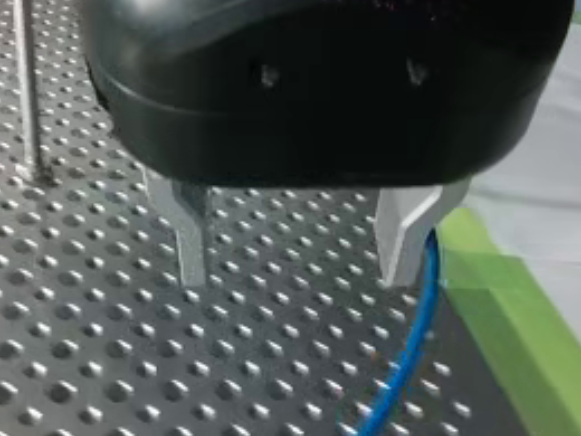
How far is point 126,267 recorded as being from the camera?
29.5 cm

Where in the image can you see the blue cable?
(394, 383)

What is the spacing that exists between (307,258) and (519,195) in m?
0.163

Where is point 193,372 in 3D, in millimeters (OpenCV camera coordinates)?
(-37, 60, 258)

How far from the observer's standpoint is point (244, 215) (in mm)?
343

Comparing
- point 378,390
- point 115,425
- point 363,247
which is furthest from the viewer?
point 363,247

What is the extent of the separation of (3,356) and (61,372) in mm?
24

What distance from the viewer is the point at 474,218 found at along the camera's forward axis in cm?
38.1

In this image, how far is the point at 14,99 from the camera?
39.1 cm

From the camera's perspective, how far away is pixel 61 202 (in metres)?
0.323

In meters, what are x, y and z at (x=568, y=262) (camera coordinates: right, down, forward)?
(0.144, 0.024, 0.364)

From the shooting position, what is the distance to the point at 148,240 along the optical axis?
12.29 inches

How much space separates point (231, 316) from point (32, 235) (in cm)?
9.9

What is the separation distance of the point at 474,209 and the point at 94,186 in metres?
0.210

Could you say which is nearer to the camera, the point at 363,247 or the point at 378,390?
the point at 378,390

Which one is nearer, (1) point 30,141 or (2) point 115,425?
(2) point 115,425

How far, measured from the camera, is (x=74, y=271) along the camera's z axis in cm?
28.6

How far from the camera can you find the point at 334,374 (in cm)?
26.8
